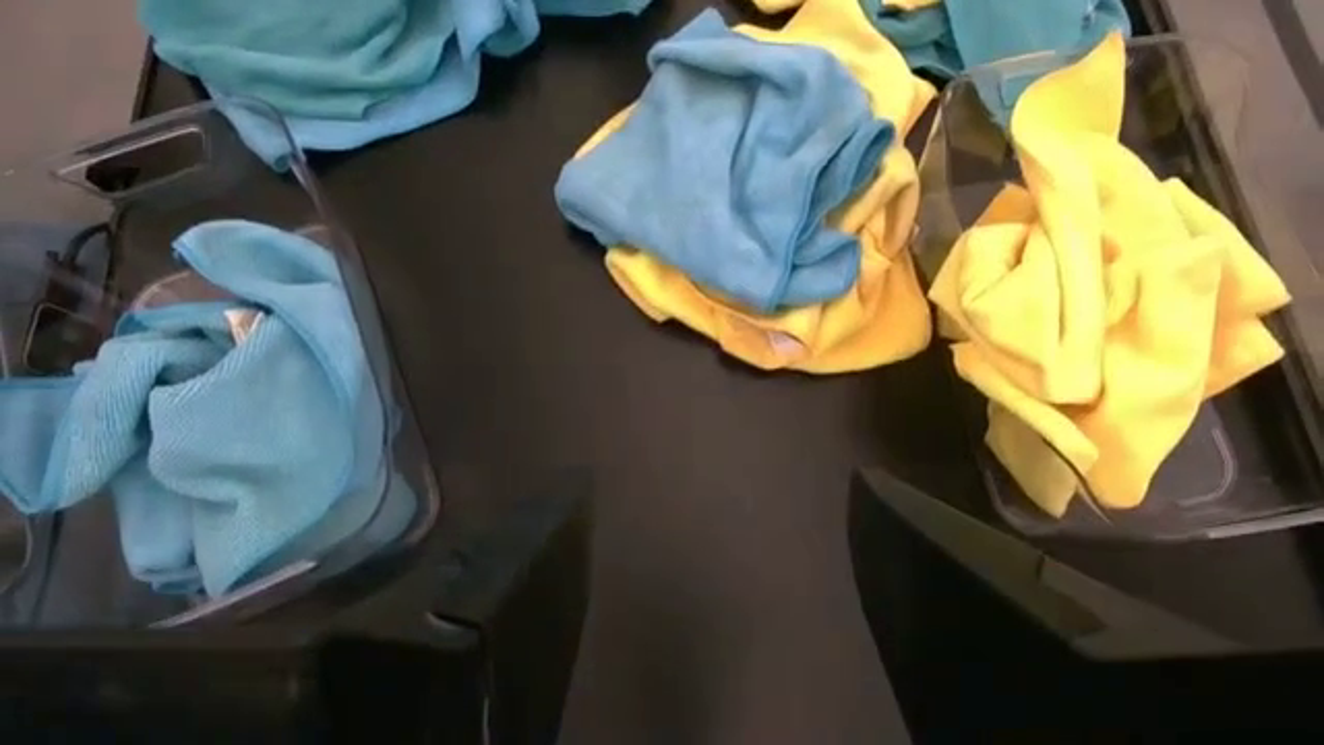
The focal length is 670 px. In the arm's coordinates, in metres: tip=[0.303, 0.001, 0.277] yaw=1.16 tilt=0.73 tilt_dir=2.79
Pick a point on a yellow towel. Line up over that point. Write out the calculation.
Yellow towel: pixel (1105, 288)
Where the gripper would land: (713, 596)
Offset right in the image ≈ 0.188 m
Offset up in the image ≈ 0.133 m
Image right, in the arm's axes = (cos(yaw), sin(yaw)) = (cos(1.16), sin(1.16)) = (0.399, 0.917)
Image up, in the arm's axes = (-sin(yaw), cos(yaw)) = (-0.917, 0.399)
Move = offset right × image right + offset up × image up = 0.188 × (0.399, 0.917) + 0.133 × (-0.917, 0.399) = (-0.047, 0.225) m
Target = tip + move = (0.303, 0.001) + (-0.047, 0.225) = (0.256, 0.226) m
Length of the move = √((-0.047)² + 0.225²) = 0.230 m
Lined up before moving (within 0.02 m)? 0.230 ≥ 0.02, so no
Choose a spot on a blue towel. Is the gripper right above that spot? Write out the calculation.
Blue towel: pixel (751, 141)
Where the gripper would land: (713, 596)
Offset right in the image ≈ 0.028 m
Offset up in the image ≈ 0.268 m
Image right, in the arm's axes = (cos(yaw), sin(yaw)) = (cos(1.16), sin(1.16)) = (0.399, 0.917)
Image up, in the arm's axes = (-sin(yaw), cos(yaw)) = (-0.917, 0.399)
Move = offset right × image right + offset up × image up = 0.028 × (0.399, 0.917) + 0.268 × (-0.917, 0.399) = (-0.235, 0.133) m
Target = tip + move = (0.303, 0.001) + (-0.235, 0.133) = (0.068, 0.134) m
Length of the move = √((-0.235)² + 0.133²) = 0.270 m
Lined up (within 0.02 m)? 0.270 ≥ 0.02, so no
